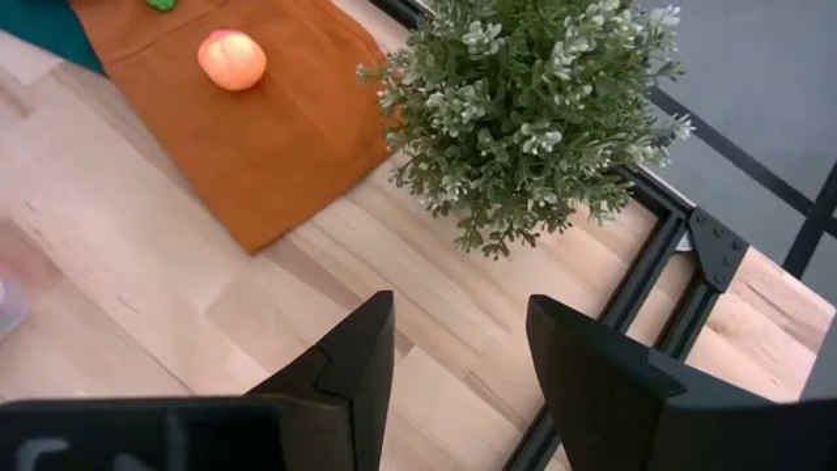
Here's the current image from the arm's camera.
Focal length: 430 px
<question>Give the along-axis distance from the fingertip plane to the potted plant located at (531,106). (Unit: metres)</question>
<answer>The potted plant located at (531,106) is 0.147m ahead.</answer>
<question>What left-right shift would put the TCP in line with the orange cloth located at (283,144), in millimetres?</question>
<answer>134mm left to line up with the orange cloth located at (283,144).</answer>
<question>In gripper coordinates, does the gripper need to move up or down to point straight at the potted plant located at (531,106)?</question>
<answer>In the gripper's frame, pointing straight at the potted plant located at (531,106) requires the gripper to move up.</answer>
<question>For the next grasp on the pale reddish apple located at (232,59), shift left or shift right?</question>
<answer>Confirmed: left.</answer>
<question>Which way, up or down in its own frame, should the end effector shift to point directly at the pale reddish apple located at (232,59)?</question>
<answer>In the gripper's own frame, the vertical direction toward the pale reddish apple located at (232,59) is up.</answer>
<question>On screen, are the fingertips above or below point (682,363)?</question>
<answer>In the picture, the fingertips are above point (682,363).</answer>
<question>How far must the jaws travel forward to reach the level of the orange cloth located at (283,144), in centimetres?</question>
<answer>30.2cm more.</answer>
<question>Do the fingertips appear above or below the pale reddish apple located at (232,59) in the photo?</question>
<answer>The fingertips appear below the pale reddish apple located at (232,59) in the photo.</answer>
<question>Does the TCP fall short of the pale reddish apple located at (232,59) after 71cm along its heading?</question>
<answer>No.</answer>
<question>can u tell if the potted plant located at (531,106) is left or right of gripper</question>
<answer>Right, that's it.</answer>
